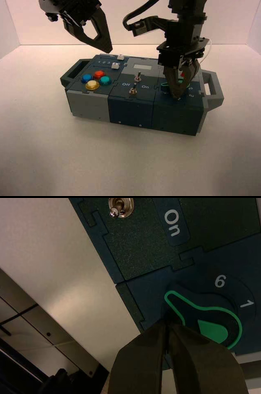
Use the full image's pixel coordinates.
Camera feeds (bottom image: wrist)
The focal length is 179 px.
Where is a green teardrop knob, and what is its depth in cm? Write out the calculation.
Position in the image: (212, 326)
Edge pixels: (164, 297), (241, 335)
Apparent size = √((241 − 164)² + (335 − 297)²) = 86 px
Actual size ≈ 5.9 cm
Depth = focal length × actual size / apparent size = 179 × 5.9 / 86 = 12.3 cm
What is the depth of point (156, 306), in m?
0.146
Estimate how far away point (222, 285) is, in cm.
13.1
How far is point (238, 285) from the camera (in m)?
0.129
